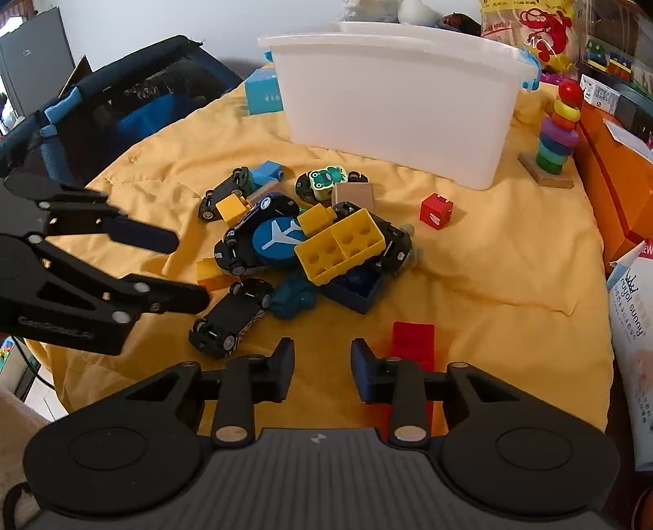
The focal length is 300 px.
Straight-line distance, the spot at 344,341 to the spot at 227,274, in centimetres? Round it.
About 10 cm.
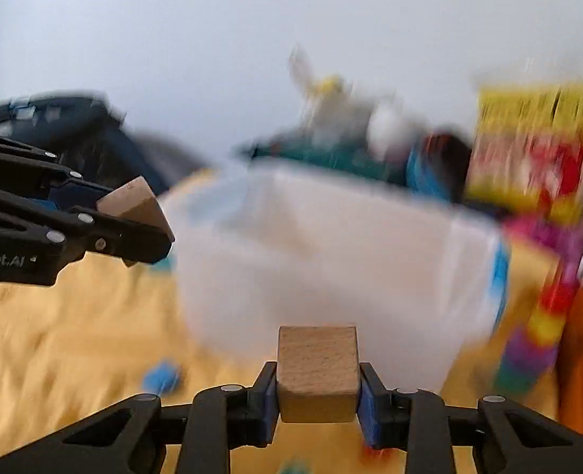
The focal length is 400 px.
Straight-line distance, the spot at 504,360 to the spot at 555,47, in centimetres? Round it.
About 57 cm.
